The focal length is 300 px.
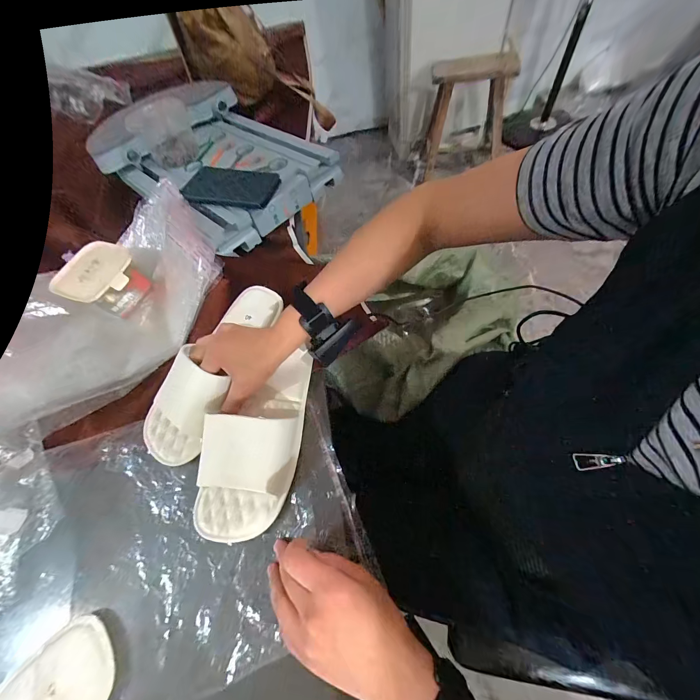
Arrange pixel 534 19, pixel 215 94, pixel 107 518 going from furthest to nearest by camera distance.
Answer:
1. pixel 534 19
2. pixel 215 94
3. pixel 107 518

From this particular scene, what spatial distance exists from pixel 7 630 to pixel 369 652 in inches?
15.11

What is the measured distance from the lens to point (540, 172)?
0.784 ft

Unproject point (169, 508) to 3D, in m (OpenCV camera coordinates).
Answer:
(-0.215, 0.189, 0.358)

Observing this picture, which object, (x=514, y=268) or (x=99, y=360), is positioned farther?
(x=514, y=268)

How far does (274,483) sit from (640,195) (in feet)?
1.315

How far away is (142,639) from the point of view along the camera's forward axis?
301 mm

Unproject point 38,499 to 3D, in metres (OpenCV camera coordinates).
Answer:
(-0.386, 0.186, 0.372)

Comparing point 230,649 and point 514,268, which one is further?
point 514,268

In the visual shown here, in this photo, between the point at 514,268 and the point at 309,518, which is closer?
the point at 309,518

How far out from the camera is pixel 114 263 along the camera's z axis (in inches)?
18.95

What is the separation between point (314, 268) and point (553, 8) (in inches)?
85.28

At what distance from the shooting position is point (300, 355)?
41.0 cm

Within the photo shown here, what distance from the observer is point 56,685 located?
0.935 ft

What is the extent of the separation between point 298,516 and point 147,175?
2.402 ft

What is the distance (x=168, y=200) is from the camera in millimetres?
534

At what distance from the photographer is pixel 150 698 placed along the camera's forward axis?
0.278 metres

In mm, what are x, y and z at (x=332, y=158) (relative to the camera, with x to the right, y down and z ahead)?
(-34, -374, 586)

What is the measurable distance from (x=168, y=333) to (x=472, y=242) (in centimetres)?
45.1

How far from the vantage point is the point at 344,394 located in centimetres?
54.7

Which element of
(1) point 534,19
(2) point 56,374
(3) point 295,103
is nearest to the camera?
(2) point 56,374

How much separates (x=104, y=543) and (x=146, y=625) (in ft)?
0.340

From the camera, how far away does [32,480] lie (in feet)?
1.255
